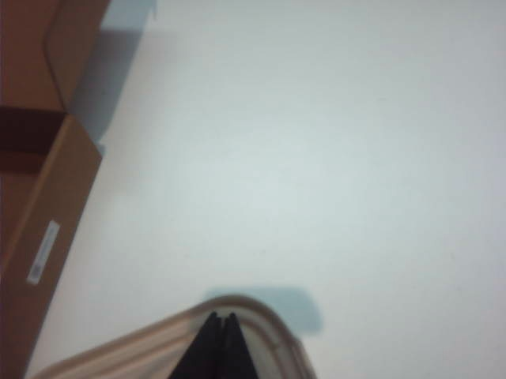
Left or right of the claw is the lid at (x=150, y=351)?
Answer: Left
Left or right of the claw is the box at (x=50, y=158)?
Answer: Left
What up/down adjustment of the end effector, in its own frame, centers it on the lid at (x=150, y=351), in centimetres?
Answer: 14.2 centimetres down
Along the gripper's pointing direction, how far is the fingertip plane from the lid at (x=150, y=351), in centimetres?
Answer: 8.8 centimetres
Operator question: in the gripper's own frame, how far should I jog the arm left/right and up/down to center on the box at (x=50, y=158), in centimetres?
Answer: 14.0 centimetres left, then 3.3 centimetres down
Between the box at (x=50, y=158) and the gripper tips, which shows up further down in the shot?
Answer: The gripper tips
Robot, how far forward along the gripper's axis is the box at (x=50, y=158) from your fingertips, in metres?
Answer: 0.162 metres
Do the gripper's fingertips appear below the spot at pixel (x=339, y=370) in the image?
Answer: No
